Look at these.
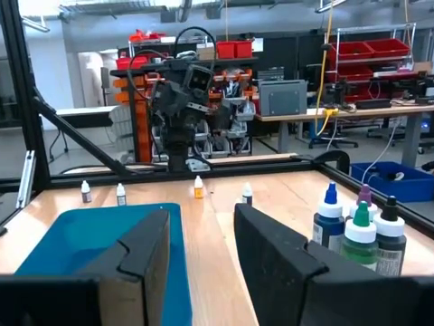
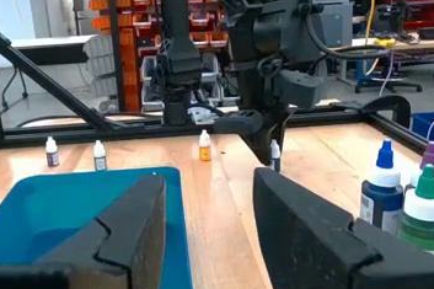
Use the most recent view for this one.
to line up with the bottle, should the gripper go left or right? Right
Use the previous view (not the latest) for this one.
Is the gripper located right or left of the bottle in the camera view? Left
